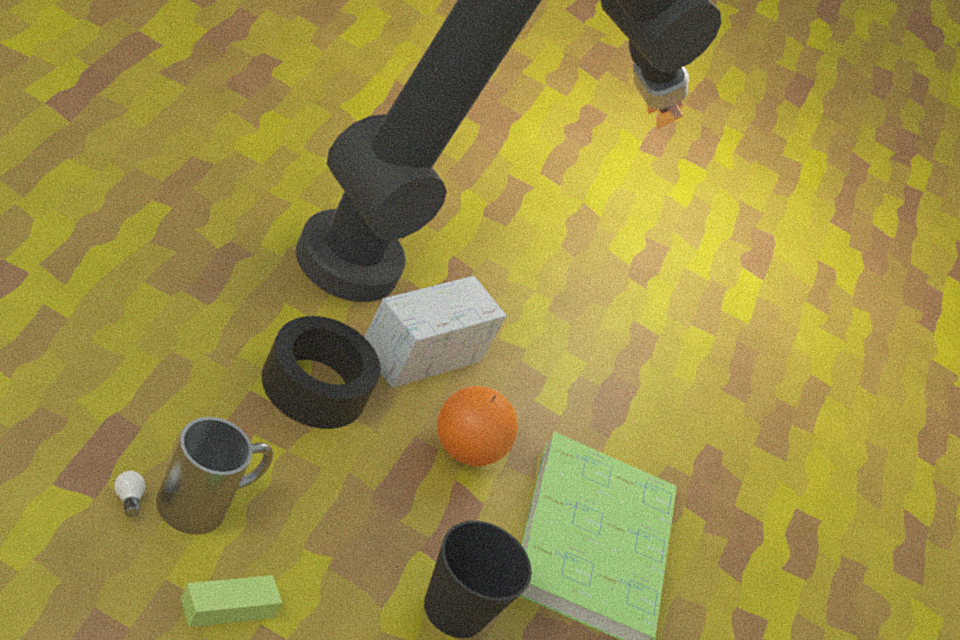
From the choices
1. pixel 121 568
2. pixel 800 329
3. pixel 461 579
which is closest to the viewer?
pixel 121 568

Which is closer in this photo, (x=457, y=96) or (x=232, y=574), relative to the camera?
(x=232, y=574)

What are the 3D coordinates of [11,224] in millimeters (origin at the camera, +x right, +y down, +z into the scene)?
(-490, -100, 1674)

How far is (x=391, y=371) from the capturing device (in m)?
1.715

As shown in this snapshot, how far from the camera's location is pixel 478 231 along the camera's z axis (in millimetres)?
1973

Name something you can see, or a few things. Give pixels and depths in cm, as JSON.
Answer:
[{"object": "box", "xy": [434, 330], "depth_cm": 169.5}, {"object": "block", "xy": [230, 600], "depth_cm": 142.0}]

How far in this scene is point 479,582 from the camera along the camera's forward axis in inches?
61.11

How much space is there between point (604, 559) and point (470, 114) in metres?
0.744

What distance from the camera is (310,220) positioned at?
1809mm

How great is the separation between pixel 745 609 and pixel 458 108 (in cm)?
60.8

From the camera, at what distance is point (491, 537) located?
1527 mm

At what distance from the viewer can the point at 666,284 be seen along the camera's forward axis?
204.7 centimetres

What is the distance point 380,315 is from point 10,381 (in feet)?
1.287

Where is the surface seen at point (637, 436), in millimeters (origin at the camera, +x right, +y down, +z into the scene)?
(179, 132, 1820)

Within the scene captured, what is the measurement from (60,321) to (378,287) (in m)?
0.359

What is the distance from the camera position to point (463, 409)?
1.640m

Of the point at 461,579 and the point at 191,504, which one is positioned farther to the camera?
the point at 461,579

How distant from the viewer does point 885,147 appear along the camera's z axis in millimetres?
2530
